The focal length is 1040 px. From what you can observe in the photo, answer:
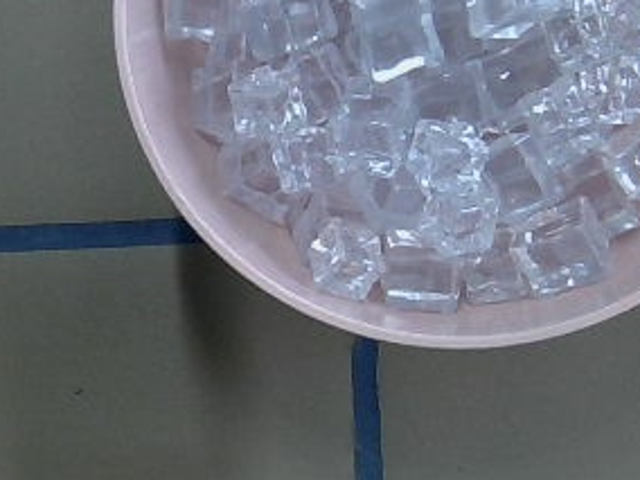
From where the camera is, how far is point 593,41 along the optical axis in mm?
341

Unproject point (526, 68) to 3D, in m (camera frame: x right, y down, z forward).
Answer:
(0.065, -0.054, 0.340)

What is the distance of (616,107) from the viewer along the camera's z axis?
13.45 inches

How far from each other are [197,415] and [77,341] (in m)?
0.06

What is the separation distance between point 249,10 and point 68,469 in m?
0.18

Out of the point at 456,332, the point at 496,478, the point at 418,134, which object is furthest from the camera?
the point at 496,478

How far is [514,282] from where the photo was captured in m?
0.34

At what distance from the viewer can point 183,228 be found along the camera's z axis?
0.40 meters

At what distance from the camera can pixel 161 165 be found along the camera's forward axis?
0.31 meters

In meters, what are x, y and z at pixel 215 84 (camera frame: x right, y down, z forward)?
(-0.035, -0.052, 0.349)

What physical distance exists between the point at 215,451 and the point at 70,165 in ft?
0.41

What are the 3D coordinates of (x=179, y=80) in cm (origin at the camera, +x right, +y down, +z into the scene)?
(-4.6, -5.2, 34.3)

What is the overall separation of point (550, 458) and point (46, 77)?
243mm

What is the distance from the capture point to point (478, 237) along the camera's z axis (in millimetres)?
340

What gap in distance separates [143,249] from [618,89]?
18.0cm

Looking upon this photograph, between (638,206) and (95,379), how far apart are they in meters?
0.21

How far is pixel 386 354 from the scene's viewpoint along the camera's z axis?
395 millimetres

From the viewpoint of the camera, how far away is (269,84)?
0.35 meters

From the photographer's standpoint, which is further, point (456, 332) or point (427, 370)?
point (427, 370)

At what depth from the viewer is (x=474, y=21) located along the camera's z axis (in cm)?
33.8

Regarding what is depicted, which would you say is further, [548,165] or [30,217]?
[30,217]

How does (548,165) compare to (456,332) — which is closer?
(456,332)

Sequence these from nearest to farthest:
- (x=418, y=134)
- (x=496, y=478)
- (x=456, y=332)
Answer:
1. (x=456, y=332)
2. (x=418, y=134)
3. (x=496, y=478)
